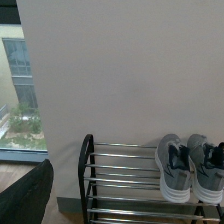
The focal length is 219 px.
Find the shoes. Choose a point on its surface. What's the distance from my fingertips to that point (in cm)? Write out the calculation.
Where the fingertips would meet: at (139, 168), depth ≈ 10.2 cm
Shoes: at (174, 170), depth ≈ 56.8 cm
Forward = object depth - fingertip depth = 56.8 - 10.2 = 46.6 cm
Right of the fingertips ≈ 13.3 cm
Down from the fingertips ≈ 10.6 cm
Distance = √(forward² + right² + down²) = √(46.6² + 13.3² + 10.6²) = 49.6 cm
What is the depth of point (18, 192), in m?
0.076
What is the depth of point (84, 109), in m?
0.711
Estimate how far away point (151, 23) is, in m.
0.568
